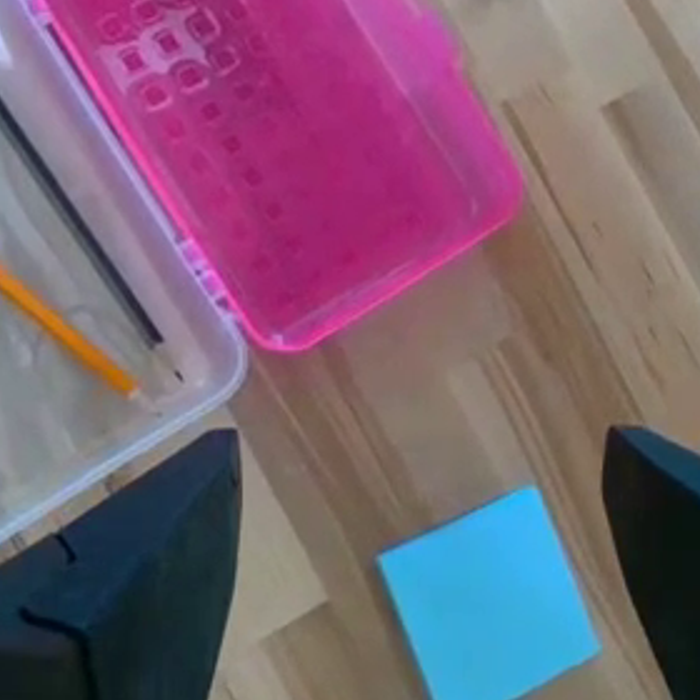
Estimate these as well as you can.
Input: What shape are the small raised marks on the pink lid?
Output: Small rounded squares
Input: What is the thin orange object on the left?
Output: It looks like a pencil.
Input: What is the distance between the camera and the light-blue square at pixel [488, 606], in cm?
Output: Maybe 34.4 centimeters.
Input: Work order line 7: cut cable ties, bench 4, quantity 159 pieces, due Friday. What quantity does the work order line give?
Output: 159 pieces
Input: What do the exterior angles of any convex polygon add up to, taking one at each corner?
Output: They add up to 360 degrees.
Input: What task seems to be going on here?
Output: A gripper seems to be reaching for a blue pad near an open pencil case.
